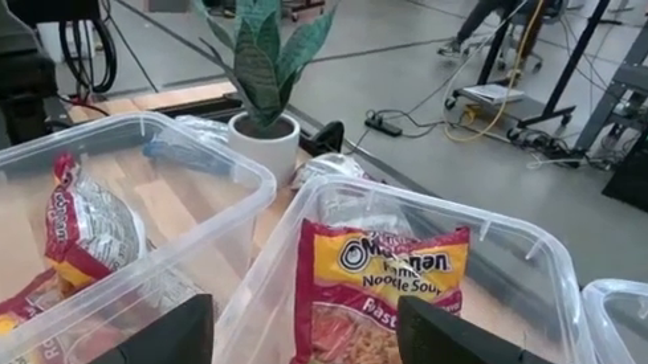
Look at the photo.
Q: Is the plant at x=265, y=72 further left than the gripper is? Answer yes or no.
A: Yes.
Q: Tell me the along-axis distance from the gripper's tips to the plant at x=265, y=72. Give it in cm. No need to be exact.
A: 44 cm.
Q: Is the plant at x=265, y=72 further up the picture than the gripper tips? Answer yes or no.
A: Yes.
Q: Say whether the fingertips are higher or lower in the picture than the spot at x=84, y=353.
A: Higher.
